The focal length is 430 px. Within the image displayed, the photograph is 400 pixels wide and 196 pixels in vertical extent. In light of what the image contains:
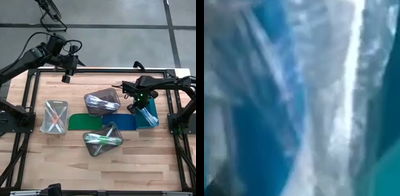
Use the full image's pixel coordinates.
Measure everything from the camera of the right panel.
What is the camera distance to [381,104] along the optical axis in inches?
6.69

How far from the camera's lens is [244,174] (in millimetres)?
83

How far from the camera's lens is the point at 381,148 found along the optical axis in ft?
0.60

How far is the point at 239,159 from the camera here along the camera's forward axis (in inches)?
3.34

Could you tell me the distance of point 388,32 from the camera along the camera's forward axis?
6.10 inches

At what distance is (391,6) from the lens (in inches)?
5.89

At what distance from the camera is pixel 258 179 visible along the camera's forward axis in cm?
8.1

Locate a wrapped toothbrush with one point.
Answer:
(298, 108)
